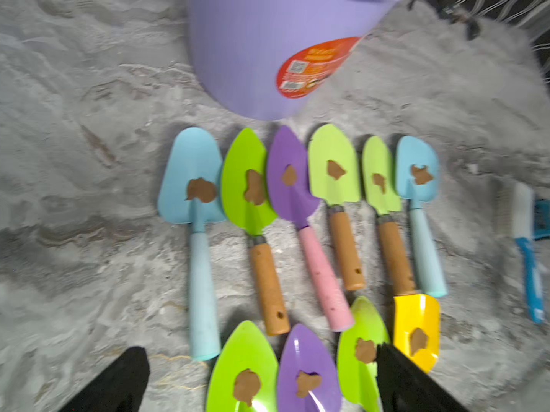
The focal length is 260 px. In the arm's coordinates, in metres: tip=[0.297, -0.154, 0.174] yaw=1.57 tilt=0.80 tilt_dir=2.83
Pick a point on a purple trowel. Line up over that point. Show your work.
Purple trowel: at (309, 394)
Where the gripper would land: (217, 325)
Offset right in the image ≈ 0.098 m
Offset up in the image ≈ -0.065 m
Image right, in the arm's axes = (cos(yaw), sin(yaw)) = (cos(1.57), sin(1.57)) = (0.001, 1.000)
Image up, in the arm's axes = (-sin(yaw), cos(yaw)) = (-1.000, 0.001)
Move = offset right × image right + offset up × image up = 0.098 × (0.001, 1.000) + (-0.065) × (-1.000, 0.001) = (0.065, 0.098) m
Target = tip + move = (0.297, -0.154) + (0.065, 0.098) = (0.362, -0.056) m
Distance to move = √(0.065² + 0.098²) = 0.118 m
Lined up before the move (within 0.02 m)? 0.118 ≥ 0.02, so no
